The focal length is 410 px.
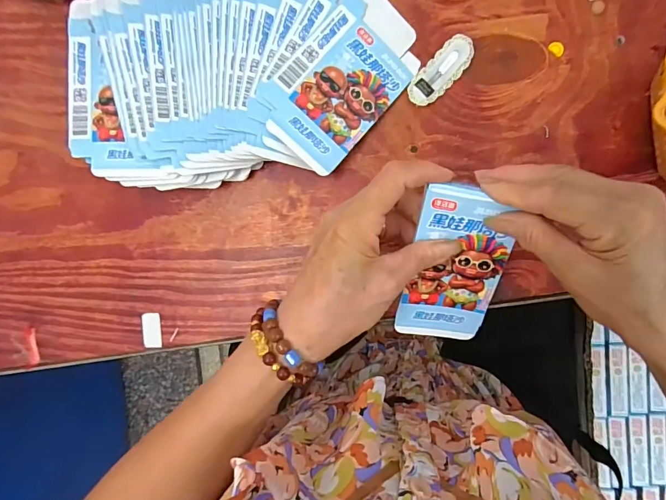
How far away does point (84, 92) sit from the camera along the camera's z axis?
360 millimetres

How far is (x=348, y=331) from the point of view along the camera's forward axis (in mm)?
250

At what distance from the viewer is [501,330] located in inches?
19.78

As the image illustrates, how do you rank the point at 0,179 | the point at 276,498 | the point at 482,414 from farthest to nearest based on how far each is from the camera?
the point at 0,179
the point at 482,414
the point at 276,498

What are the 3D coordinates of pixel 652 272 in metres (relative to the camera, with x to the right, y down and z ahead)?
(0.161, 0.011, 0.193)

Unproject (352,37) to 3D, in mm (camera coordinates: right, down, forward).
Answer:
(18, -175, 339)

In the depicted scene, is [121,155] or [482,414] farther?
[121,155]

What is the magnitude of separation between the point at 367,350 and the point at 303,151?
21.0 cm

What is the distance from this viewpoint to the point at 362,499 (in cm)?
20.7

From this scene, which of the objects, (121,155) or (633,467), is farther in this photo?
(633,467)

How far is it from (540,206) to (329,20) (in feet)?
0.765

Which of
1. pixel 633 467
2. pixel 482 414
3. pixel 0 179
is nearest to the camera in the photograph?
pixel 482 414

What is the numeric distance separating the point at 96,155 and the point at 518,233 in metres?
0.334

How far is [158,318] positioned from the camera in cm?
40.3

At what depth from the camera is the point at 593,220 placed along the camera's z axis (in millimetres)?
199

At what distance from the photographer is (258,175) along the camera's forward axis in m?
0.379

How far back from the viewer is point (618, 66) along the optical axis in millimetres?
325

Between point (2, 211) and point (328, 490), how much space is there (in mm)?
405

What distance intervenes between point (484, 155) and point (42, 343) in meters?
0.451

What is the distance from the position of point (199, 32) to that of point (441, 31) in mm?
200

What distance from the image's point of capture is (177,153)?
34.2 centimetres

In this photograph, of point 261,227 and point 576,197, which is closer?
point 576,197

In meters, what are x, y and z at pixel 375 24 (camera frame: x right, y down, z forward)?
(0.037, -0.188, 0.342)
